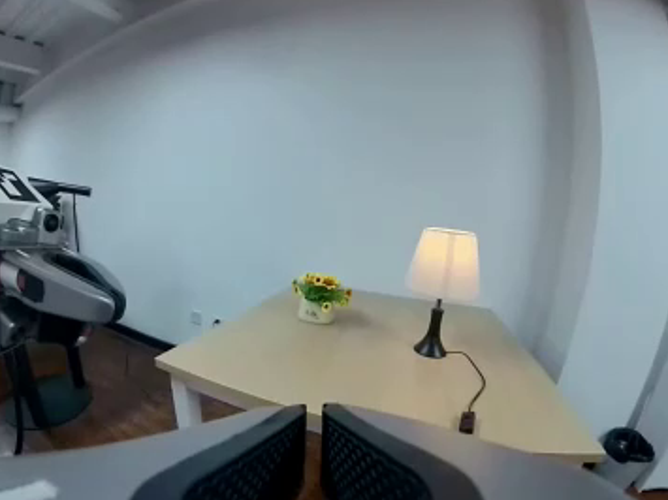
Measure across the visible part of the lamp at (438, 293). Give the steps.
Physical size ≈ 15.9 cm
Edges: (414, 293), (477, 293)
Apparent size = 477 - 414 = 63 px
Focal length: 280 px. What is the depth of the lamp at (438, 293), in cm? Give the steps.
Distance from the camera = focal length * physical size / apparent size = 280 * 15.9 / 63 = 70.7 cm
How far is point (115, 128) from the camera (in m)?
1.828
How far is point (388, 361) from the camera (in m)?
0.724
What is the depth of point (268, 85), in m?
1.418
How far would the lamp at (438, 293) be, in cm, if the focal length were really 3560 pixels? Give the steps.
Distance from the camera = focal length * physical size / apparent size = 3560 * 15.9 / 63 = 898.5 cm
